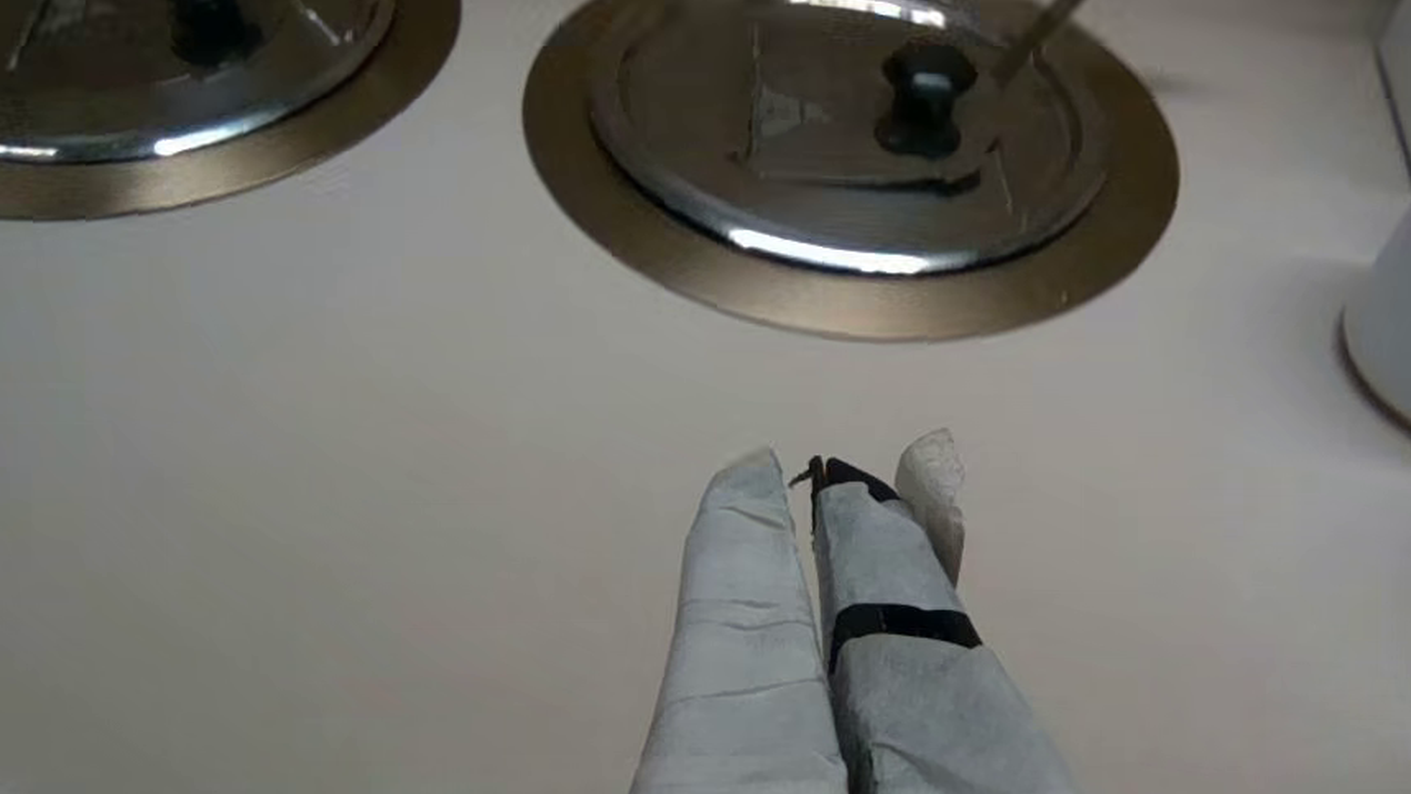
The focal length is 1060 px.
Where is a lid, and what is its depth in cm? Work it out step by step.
Position in the image: (808, 119)
Edge pixels: (589, 88), (1104, 148)
Size in pixels = √((1104 − 589)² + (148 − 88)²) = 518 px
True size ≈ 22.9 cm
Depth = focal length × true size ÷ size in pixels = 1060 × 22.9 ÷ 518 = 46.9 cm
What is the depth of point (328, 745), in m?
0.298
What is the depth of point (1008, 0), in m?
0.530
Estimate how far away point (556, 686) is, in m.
0.311
